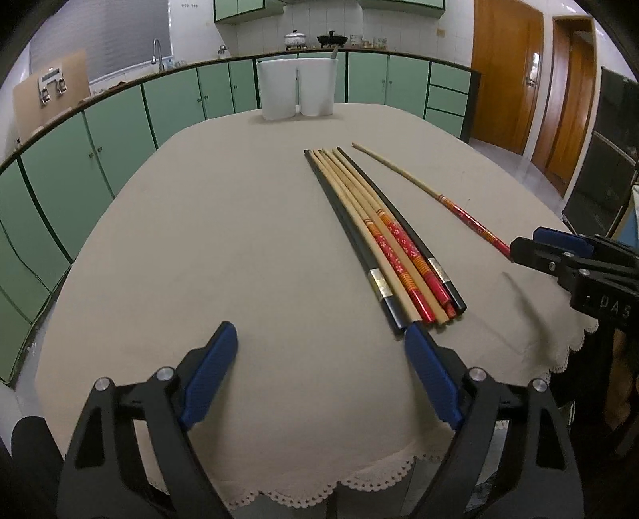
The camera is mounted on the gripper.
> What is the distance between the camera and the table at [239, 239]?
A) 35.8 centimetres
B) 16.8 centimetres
B
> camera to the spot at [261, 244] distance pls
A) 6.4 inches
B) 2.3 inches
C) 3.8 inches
A
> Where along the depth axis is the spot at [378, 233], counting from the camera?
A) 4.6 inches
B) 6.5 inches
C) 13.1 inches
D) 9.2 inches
B
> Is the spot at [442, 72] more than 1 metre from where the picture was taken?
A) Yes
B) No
A
